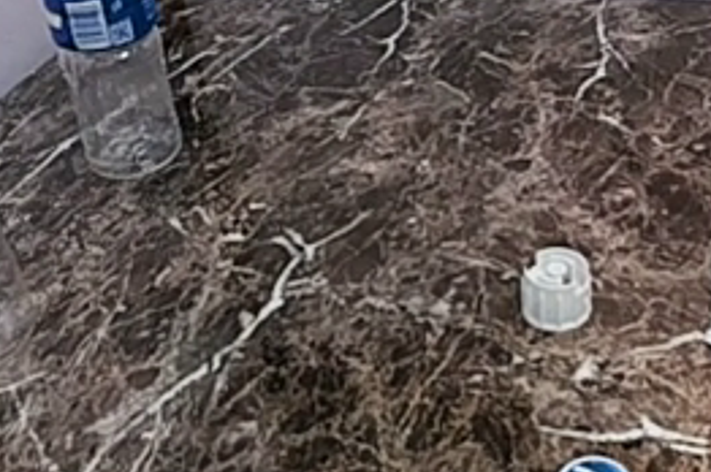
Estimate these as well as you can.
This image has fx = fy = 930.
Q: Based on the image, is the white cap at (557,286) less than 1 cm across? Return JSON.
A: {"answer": false}
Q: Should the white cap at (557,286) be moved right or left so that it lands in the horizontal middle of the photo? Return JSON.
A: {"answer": "left"}
